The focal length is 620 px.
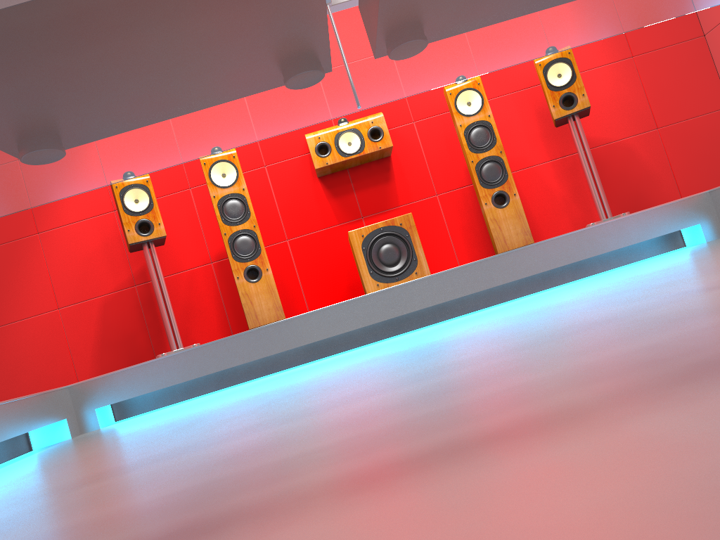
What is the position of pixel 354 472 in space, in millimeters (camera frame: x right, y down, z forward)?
(-6, 227, 699)

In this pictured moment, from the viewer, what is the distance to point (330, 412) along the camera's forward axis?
4.03 feet

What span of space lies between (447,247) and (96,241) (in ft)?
7.31

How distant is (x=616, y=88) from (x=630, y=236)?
1.36 m

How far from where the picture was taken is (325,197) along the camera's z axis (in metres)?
3.99

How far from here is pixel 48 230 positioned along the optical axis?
3961mm

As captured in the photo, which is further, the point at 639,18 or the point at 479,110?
the point at 479,110

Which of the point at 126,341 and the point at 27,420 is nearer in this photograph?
the point at 27,420

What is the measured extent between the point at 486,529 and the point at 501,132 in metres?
3.84

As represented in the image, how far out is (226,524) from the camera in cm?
64

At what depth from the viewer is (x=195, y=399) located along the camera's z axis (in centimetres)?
309

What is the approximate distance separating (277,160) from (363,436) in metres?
3.30

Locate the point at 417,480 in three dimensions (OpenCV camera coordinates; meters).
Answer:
(0.05, 0.20, 0.59)

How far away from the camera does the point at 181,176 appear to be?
3.99 m

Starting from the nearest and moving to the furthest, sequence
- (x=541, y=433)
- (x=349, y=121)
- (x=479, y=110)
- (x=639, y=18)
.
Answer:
(x=541, y=433), (x=639, y=18), (x=479, y=110), (x=349, y=121)

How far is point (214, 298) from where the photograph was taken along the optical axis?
394 cm

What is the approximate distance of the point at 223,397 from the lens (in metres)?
2.61

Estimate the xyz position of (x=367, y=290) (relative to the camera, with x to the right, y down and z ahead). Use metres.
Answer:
(0.04, 0.11, 3.33)

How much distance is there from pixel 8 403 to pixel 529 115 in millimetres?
3325

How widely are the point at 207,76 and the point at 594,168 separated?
318cm

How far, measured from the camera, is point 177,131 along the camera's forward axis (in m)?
0.84

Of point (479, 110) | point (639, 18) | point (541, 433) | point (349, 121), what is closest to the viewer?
point (541, 433)

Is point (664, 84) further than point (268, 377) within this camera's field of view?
Yes
